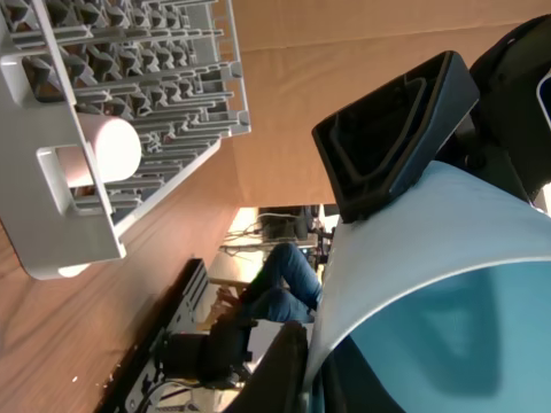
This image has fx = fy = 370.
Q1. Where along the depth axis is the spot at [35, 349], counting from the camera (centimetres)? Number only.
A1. 37.8

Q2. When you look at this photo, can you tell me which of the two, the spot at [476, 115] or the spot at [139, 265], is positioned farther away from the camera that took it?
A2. spot at [139, 265]

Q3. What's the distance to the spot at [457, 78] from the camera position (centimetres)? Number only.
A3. 12.3

